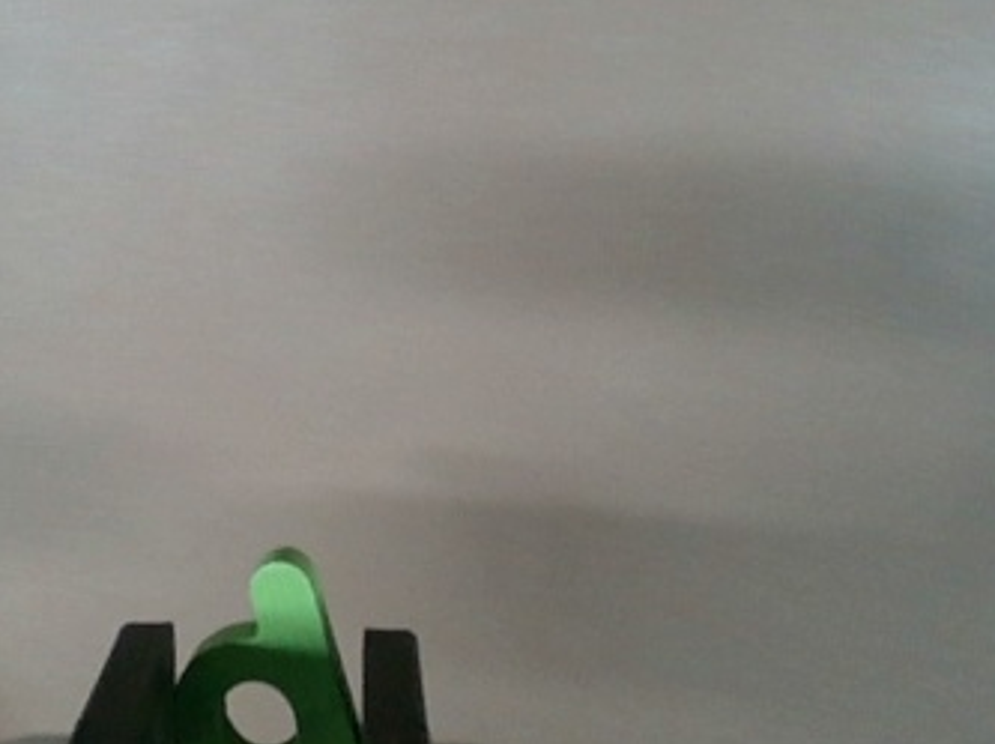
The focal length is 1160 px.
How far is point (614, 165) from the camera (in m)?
0.23
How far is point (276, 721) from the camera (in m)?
0.23
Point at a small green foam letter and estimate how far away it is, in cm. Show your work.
Position in the image: (285, 649)
Edge pixels: (177, 706), (338, 661)
Span in pixels = √((338 − 177)² + (706 − 661)²) = 167 px
True span ≈ 2.3 cm
Depth = focal length × true span / span in pixels = 1160 × 2.3 / 167 = 16.0 cm
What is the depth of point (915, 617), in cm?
23.8
